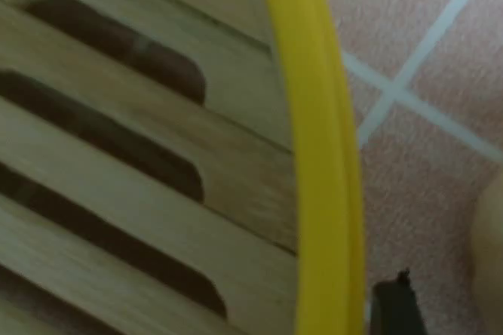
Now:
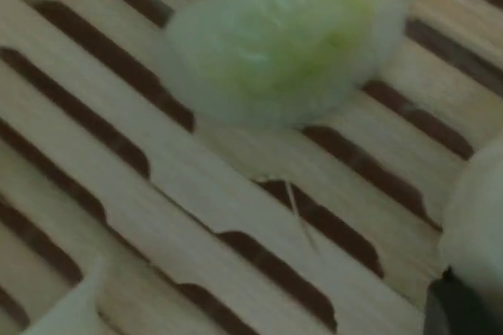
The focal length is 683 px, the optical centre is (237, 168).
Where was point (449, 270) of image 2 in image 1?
on the gripper
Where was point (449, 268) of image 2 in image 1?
on the gripper
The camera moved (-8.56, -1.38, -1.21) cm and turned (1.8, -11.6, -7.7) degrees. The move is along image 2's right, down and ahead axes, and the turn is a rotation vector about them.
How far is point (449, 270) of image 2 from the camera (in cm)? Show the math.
Match in image 1: it moves with the camera, so can't triangulate
Depth by eye: about 11.8 cm
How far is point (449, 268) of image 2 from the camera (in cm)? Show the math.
Match in image 1: it moves with the camera, so can't triangulate
Depth by eye: about 11.8 cm
